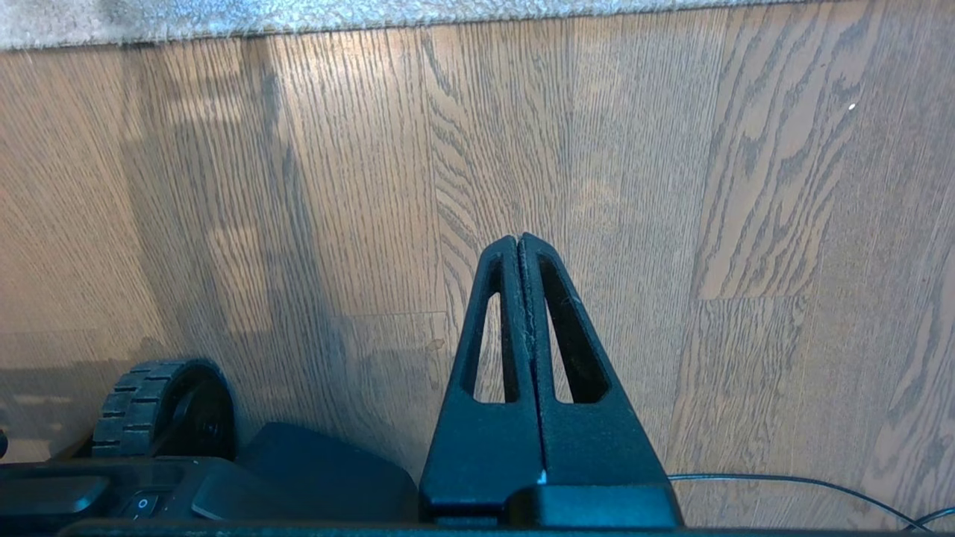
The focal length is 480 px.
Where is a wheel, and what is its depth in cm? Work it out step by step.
Location: (167, 416)
Edges: (102, 407), (232, 408)
Size in pixels = sqrt((232 - 102)^2 + (408 - 407)^2) = 130 px
Actual size: about 12.7 cm
Distance = focal length * actual size / size in pixels = 480 * 12.7 / 130 = 46.9 cm
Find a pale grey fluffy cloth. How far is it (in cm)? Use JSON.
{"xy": [41, 23], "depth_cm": 38.0}
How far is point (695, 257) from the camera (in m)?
0.464
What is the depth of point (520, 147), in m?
0.425
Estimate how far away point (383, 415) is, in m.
0.550
